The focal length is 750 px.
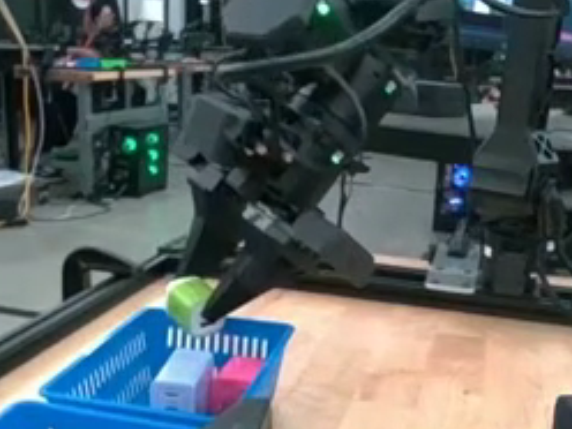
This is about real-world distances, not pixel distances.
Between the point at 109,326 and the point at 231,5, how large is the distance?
337 mm

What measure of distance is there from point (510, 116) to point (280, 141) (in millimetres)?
314

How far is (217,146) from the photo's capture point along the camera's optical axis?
0.456 metres

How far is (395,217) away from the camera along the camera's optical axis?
3438 millimetres

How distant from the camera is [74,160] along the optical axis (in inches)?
156.95

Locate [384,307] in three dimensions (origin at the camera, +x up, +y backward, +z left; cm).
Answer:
(-9.6, -75.5, -10.1)

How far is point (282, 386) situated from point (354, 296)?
23.1 cm

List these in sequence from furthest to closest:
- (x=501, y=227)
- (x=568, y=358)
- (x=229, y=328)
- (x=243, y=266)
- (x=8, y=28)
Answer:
1. (x=8, y=28)
2. (x=501, y=227)
3. (x=568, y=358)
4. (x=229, y=328)
5. (x=243, y=266)

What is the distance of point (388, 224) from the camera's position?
328.6 cm

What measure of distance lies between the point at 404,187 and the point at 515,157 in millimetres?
3355

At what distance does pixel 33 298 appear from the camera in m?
2.612

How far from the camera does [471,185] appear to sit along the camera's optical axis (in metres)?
0.732

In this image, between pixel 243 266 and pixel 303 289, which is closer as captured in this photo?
pixel 243 266

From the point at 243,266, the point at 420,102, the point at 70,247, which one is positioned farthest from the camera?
the point at 70,247

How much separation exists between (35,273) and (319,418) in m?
2.516

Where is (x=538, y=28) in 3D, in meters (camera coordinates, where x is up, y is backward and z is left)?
(0.167, -0.680, -0.230)

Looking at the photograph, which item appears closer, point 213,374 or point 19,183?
point 213,374

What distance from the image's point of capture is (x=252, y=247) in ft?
1.571

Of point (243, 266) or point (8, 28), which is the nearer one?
point (243, 266)

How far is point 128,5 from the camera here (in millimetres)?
4897

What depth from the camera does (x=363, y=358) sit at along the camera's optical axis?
629 mm

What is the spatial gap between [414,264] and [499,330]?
159mm

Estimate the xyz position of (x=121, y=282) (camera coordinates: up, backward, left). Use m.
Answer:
(-0.070, -0.762, 0.164)
